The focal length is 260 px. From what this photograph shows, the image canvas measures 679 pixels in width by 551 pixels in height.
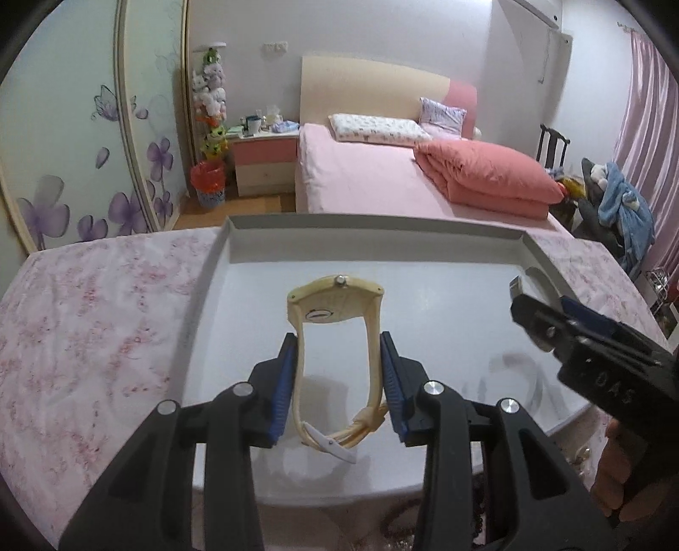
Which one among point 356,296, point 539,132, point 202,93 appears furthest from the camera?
point 539,132

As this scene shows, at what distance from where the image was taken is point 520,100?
5.458ft

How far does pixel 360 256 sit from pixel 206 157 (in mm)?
1920

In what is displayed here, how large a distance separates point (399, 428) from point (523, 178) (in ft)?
4.25

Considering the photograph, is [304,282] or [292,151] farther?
[292,151]

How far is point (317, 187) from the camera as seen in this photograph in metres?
1.01

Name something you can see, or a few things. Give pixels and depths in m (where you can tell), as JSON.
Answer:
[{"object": "mirrored wardrobe", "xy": [85, 127]}, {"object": "cream wristwatch", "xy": [335, 305], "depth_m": 0.125}, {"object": "grey tray", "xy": [372, 224], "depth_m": 0.236}, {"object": "pink bed", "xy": [381, 178], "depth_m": 1.123}, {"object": "pink floral cloth", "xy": [85, 323]}]

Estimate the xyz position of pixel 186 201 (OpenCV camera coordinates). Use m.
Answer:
(-1.164, -0.578, 1.693)

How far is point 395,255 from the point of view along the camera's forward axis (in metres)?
0.24

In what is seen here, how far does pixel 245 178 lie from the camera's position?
167.7 centimetres

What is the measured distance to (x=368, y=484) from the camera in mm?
105

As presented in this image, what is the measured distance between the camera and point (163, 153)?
4.115 feet

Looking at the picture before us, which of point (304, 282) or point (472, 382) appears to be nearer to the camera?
point (472, 382)

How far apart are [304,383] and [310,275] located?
3.66 inches

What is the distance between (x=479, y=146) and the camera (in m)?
1.02

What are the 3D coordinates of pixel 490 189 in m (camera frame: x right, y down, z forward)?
(0.648, -0.372, 0.936)

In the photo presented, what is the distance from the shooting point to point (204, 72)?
46.09 inches

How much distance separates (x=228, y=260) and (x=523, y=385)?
0.27 meters
